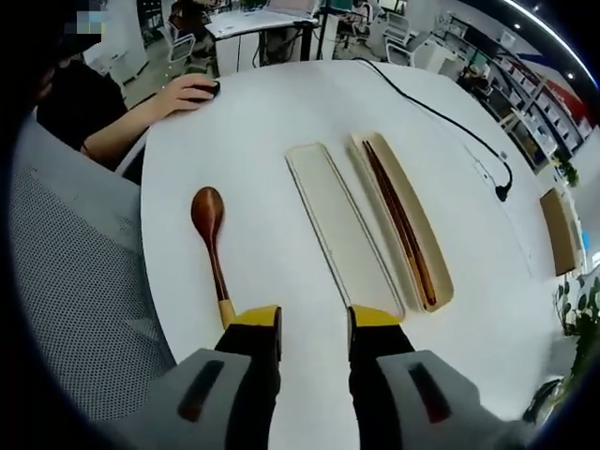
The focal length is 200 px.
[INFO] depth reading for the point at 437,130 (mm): 331
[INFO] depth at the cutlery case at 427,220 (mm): 201
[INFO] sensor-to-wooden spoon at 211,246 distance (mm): 182
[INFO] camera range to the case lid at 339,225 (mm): 212
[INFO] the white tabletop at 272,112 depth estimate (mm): 288
